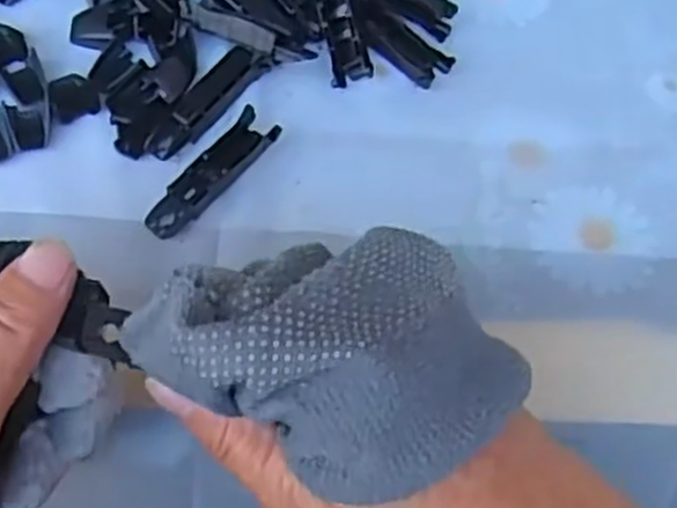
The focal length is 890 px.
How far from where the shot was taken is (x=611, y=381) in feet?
1.149

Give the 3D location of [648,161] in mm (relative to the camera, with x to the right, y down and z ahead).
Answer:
(129, -39, 386)

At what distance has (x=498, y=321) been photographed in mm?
352

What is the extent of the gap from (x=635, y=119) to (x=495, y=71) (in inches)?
2.46

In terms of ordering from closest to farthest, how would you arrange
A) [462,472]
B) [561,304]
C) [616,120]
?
[462,472] → [561,304] → [616,120]

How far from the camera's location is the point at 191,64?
374 millimetres

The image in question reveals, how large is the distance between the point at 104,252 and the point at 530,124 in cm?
18.7

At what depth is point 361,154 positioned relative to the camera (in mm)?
375

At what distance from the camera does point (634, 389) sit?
1.146 feet

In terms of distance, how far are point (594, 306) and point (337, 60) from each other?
0.479 ft

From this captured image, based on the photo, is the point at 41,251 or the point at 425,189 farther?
the point at 425,189

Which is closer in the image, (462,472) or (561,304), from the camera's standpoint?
(462,472)

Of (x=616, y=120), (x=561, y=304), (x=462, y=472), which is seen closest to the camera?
(x=462, y=472)

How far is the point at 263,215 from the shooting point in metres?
0.355

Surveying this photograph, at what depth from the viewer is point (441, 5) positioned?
1.304 ft

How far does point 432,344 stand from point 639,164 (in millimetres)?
181

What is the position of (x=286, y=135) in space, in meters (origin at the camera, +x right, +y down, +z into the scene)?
(-0.022, -0.050, 0.376)

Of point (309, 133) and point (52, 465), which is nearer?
point (52, 465)

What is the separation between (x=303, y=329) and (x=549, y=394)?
15.3 centimetres

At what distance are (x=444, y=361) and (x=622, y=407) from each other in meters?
0.129

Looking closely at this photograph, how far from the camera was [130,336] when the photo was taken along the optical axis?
24.2cm

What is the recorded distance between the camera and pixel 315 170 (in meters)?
0.369

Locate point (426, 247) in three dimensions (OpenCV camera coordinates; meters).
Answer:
(0.027, -0.002, 0.278)
